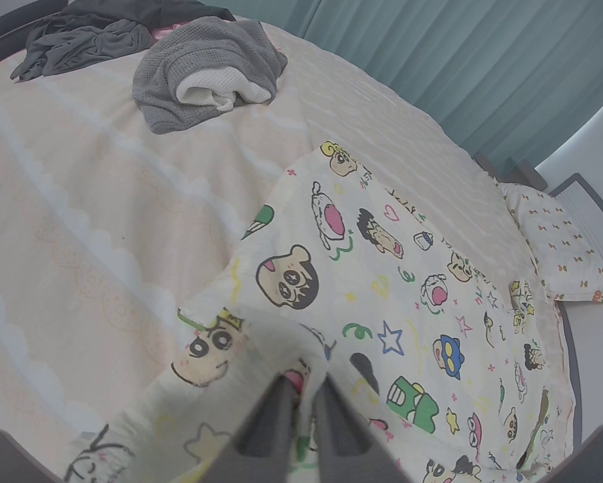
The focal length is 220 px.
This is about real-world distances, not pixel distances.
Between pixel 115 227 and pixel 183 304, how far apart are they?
0.07 metres

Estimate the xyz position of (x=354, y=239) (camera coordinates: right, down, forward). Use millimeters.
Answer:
(44, -2, 181)

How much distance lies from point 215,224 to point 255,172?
0.221ft

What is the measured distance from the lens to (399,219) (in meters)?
0.24

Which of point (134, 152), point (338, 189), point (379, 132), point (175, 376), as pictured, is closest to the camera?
point (175, 376)

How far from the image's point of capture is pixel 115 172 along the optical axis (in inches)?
5.21

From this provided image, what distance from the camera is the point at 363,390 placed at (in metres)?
0.10

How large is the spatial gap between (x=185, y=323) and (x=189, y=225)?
63 mm

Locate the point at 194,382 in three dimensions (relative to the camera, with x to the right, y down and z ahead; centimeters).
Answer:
(-4.7, 6.1, 7.9)

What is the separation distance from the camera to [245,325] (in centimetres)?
10.2

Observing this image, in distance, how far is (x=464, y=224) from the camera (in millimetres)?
338

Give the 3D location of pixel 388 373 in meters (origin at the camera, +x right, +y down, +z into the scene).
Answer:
(0.060, 0.089, 0.127)

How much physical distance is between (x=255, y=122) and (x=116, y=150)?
14.5 cm

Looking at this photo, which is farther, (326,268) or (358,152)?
(358,152)

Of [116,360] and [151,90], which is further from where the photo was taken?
[151,90]

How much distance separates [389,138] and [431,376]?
417mm

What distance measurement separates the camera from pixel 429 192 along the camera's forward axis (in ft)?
1.09

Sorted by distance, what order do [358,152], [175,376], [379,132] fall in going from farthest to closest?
[379,132], [358,152], [175,376]

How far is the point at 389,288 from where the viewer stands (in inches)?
6.75

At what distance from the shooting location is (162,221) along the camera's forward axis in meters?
0.13

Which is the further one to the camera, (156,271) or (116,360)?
(156,271)

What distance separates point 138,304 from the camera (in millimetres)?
96

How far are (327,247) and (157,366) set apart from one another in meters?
0.13
